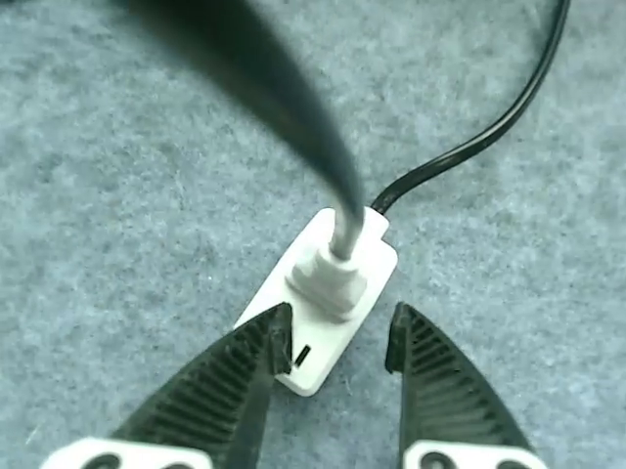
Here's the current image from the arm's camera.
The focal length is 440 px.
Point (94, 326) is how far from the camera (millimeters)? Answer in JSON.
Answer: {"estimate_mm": 142}
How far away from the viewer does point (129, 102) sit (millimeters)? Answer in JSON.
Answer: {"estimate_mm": 150}
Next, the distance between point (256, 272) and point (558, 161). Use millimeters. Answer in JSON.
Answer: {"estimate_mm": 105}
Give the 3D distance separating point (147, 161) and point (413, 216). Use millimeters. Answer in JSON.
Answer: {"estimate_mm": 90}
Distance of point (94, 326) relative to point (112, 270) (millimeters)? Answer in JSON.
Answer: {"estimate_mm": 19}
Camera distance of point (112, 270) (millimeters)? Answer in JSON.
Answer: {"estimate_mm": 144}
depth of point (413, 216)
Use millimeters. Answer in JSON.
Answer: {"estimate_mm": 144}
